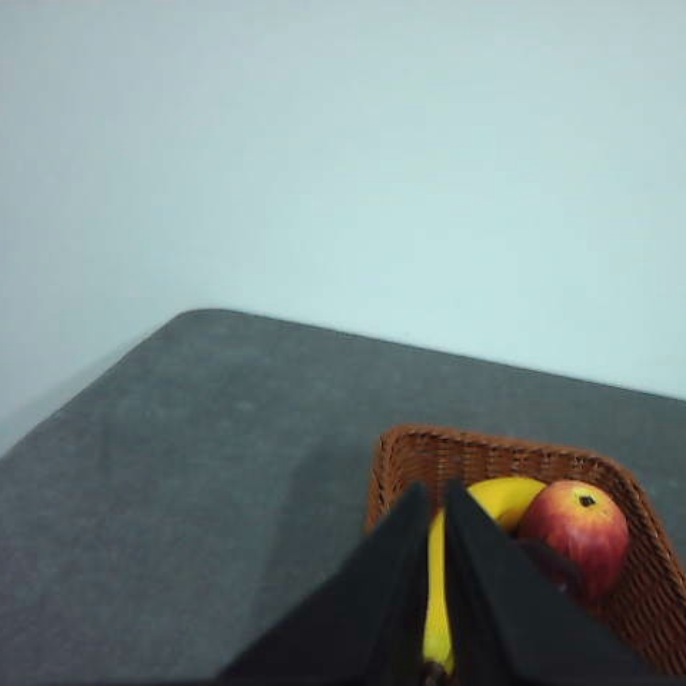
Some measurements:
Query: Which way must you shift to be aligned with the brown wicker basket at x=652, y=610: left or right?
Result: Right
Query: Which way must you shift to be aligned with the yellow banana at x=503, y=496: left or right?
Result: Right
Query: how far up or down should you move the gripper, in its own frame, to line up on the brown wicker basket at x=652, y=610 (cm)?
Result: 21.4cm down
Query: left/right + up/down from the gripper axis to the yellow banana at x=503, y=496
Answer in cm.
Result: 4.5cm right; 18.5cm down
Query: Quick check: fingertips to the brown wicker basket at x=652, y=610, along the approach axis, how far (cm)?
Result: 20.3cm
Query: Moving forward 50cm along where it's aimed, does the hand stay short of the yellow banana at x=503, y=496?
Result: No
